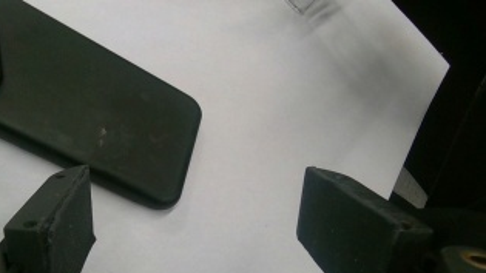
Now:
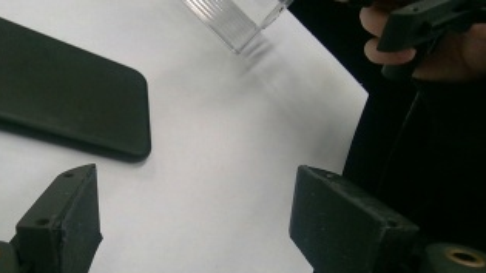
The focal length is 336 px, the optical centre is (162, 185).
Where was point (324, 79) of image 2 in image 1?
[398, 45]
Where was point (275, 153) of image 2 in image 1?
[336, 119]
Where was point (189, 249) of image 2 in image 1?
[238, 206]
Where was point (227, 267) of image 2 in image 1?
[277, 229]
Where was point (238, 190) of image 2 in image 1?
[293, 153]
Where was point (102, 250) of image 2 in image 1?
hidden
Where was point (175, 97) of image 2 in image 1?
[231, 55]
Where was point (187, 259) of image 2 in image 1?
[236, 216]
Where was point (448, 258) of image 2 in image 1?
on the gripper
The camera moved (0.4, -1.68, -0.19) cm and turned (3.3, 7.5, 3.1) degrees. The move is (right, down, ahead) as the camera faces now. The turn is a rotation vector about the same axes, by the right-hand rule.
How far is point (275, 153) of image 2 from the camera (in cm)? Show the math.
Match in image 1: (336, 119)
Lens distortion: small
Without the rotation = (336, 119) rotated by (-3.3, -7.5, -3.1) degrees = (279, 134)
Disparity in y = 134 - 153 = -19 px
Pixels from centre = 134 - 185 = -51 px
Depth = (focal length · move down - pixels from centre · move ahead) / disparity = (336 · (-1.68) - (-51) · (-0.19)) / (-19) = (-564.48 - 9.69) / (-19) = -574.17 / (-19) = 30.2 cm
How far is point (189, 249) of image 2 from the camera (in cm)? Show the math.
Match in image 1: (238, 206)
Lens distortion: small
Without the rotation = (238, 206) rotated by (-3.3, -7.5, -3.1) degrees = (195, 222)
Disparity in y = 222 - 249 = -27 px
Pixels from centre = 222 - 185 = 37 px
Depth = (focal length · move down - pixels from centre · move ahead) / disparity = (336 · (-1.68) - 37 · (-0.19)) / (-27) = (-564.48 - (-7.03)) / (-27) = -557.45 / (-27) = 20.6 cm
